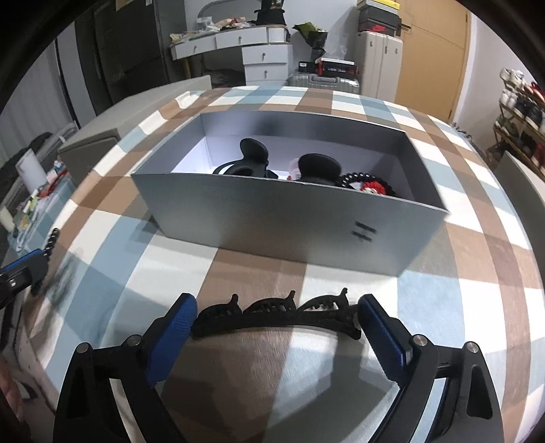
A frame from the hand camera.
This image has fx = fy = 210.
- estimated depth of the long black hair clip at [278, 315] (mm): 109
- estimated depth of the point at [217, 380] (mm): 93
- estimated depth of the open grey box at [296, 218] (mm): 105
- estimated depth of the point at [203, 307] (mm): 120
